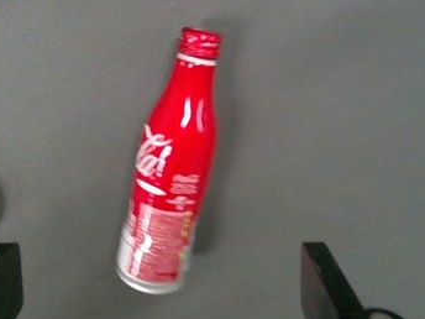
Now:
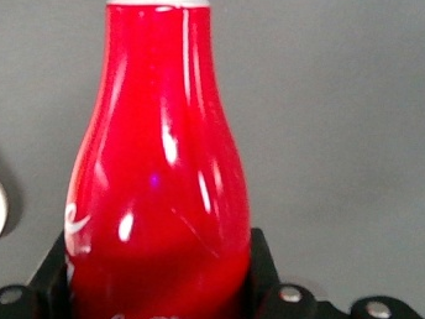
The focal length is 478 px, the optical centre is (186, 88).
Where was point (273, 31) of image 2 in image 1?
[216, 19]
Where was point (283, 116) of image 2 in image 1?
[234, 97]
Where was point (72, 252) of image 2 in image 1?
on the gripper
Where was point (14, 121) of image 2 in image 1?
out of view
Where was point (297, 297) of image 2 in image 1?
on the gripper
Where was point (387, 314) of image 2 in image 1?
on the gripper
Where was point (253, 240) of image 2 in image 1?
on the gripper
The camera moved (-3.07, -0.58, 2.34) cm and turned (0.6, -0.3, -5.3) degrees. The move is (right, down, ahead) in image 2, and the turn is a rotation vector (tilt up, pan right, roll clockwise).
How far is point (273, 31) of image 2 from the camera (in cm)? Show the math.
Same point in image 1: (216, 19)
Lens distortion: small
Without the rotation = (216, 19) rotated by (-0.6, 0.3, 5.3) degrees = (224, 27)
Shift in x = 224 − 273 = -49 px
Pixels from centre = 224 − 186 = 38 px
Depth = (focal length × move right − pixels from centre × move ahead) / shift = (478 × (-3.07) − 38 × 2.34) / (-49) = (-1467.46 − 88.92) / (-49) = -1556.38 / (-49) = 31.8 cm
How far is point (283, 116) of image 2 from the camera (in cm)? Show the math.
Same point in image 1: (234, 97)
Lens distortion: small
Without the rotation = (234, 97) rotated by (-0.6, 0.3, 5.3) degrees = (235, 107)
Shift in x = 235 − 283 = -48 px
Pixels from centre = 235 − 186 = 49 px
Depth = (focal length × move right − pixels from centre × move ahead) / shift = (478 × (-3.07) − 49 × 2.34) / (-48) = (-1467.46 − 114.66) / (-48) = -1582.12 / (-48) = 33.0 cm
